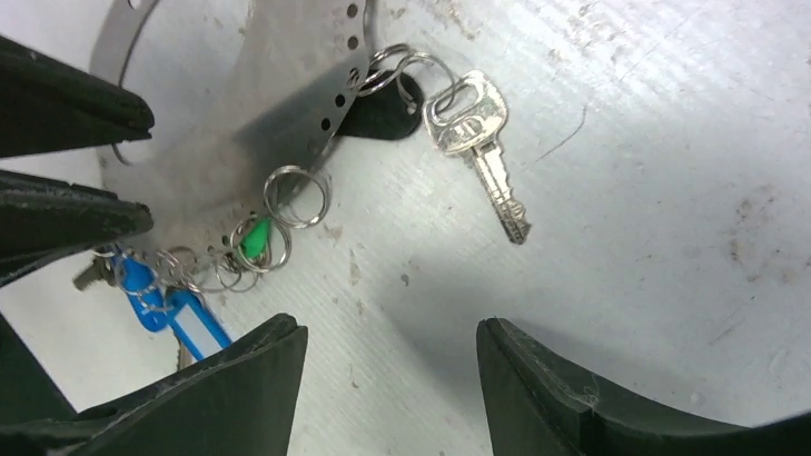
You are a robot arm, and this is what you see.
In this image, is the silver plate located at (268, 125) less than 2 inches from the tips of the fingers? (yes/no) No.
Work out how far the gripper fingertips are from the bare silver key located at (462, 132). Use inches. Tell me briefly. Looks like 2.5 inches.
left or right to line up w/ the green-tagged key located at (255, 239)? Tell me briefly. The green-tagged key located at (255, 239)? left.
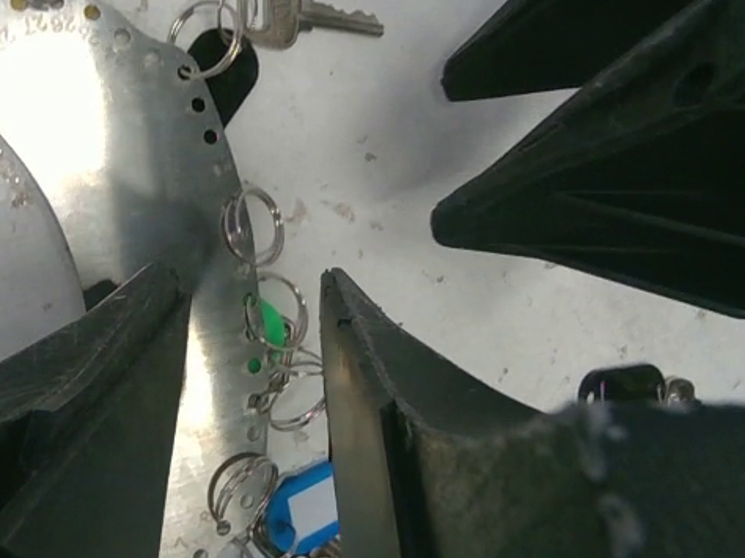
In this image, is the silver plate located at (110, 129) less than 3.3 inches from the tips of the fingers? (yes/no) Yes.
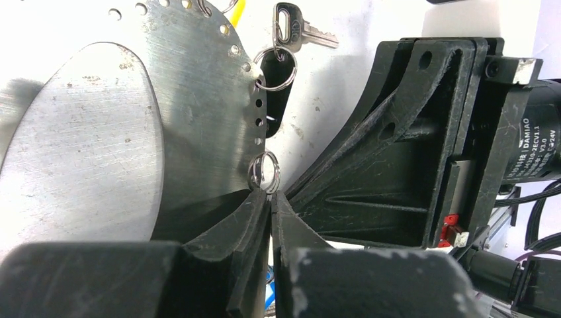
In this image, is the silver plate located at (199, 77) less than 5 inches from the tips of the fingers? (yes/no) Yes.
